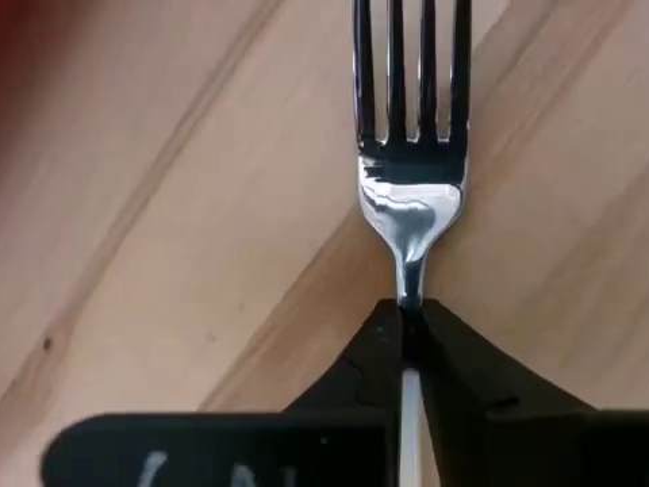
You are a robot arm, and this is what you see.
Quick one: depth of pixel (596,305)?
Roughly 9.7 cm from the viewpoint.
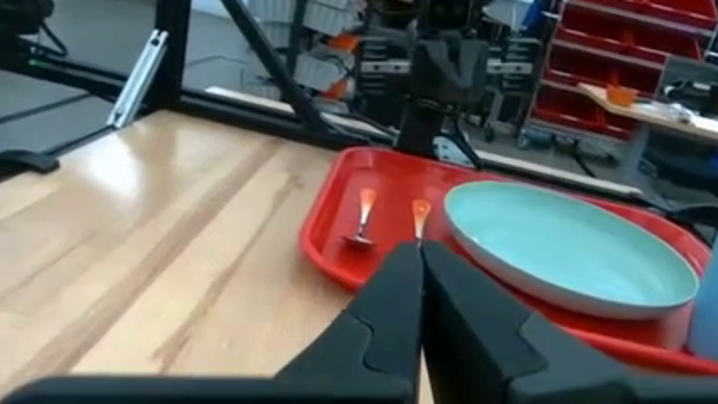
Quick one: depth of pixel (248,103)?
Roughly 79.0 cm from the viewpoint.
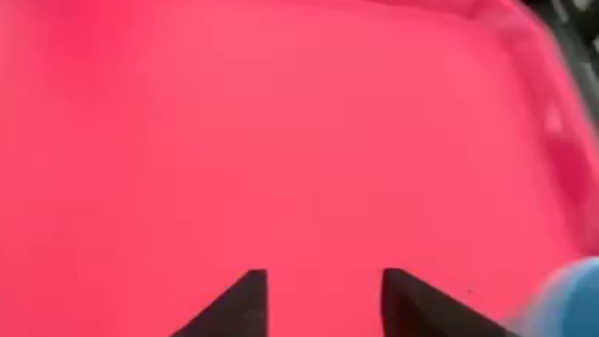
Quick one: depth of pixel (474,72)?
Roughly 34.8 cm from the viewpoint.
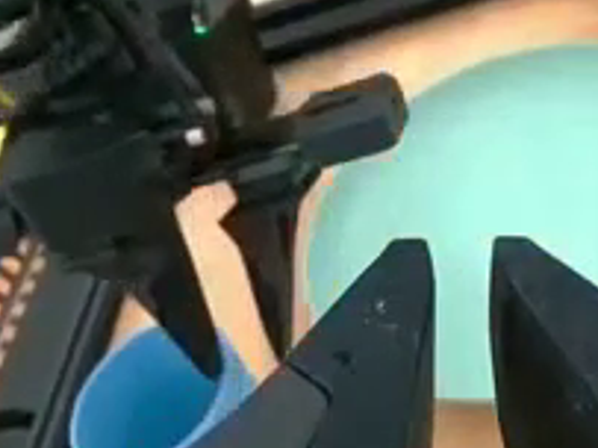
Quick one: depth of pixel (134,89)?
Roughly 32.7 cm from the viewpoint.
